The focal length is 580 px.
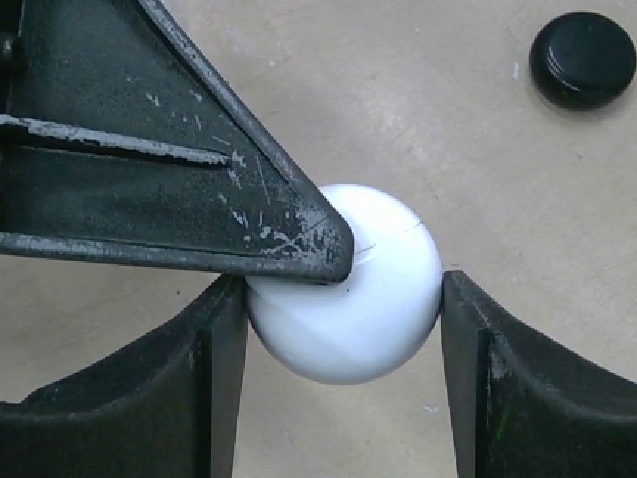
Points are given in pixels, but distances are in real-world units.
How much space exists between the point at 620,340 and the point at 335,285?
0.172 meters

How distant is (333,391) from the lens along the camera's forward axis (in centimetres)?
25.0

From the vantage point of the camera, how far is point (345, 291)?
0.437ft

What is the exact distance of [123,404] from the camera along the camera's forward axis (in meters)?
0.069

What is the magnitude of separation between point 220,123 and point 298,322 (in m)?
0.047

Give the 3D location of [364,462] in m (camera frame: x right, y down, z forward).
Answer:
(0.019, 0.093, 0.242)

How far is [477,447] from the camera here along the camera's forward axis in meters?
0.108

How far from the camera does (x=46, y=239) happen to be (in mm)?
109

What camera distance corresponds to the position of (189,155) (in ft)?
0.395

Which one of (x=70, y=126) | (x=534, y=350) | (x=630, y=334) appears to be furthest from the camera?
(x=630, y=334)

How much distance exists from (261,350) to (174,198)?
14.8 centimetres

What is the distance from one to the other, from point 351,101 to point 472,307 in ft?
0.623

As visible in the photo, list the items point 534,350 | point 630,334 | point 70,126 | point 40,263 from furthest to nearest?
1. point 40,263
2. point 630,334
3. point 70,126
4. point 534,350

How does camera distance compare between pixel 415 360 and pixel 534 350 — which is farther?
pixel 415 360

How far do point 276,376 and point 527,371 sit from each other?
18.3cm

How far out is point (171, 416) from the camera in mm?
85

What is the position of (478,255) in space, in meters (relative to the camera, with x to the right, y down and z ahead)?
(0.073, 0.008, 0.260)

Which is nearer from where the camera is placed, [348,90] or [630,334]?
[630,334]

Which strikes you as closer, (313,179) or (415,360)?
(415,360)

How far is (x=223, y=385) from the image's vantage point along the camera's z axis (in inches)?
4.60

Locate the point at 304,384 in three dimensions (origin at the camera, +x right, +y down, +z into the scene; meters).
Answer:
(-0.006, 0.062, 0.252)

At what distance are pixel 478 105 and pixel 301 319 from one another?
0.613 feet

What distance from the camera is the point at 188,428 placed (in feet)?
0.308
